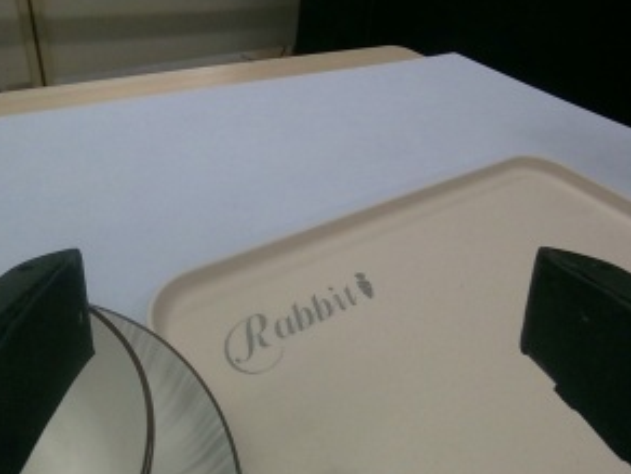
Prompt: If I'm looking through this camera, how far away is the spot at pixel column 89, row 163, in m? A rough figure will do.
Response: Looks like 0.32 m.

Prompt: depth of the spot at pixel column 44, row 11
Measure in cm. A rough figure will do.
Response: The camera is 122 cm from the spot at pixel column 44, row 11.

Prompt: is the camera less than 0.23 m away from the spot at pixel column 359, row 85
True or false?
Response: false

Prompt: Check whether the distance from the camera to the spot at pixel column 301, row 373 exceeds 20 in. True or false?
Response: false

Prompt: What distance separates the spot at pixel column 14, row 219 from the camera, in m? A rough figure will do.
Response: Maybe 0.26 m.

